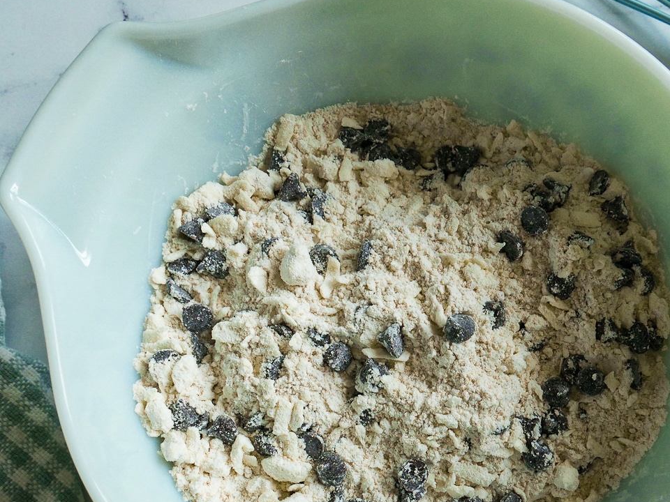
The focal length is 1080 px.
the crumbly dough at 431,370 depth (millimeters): 341
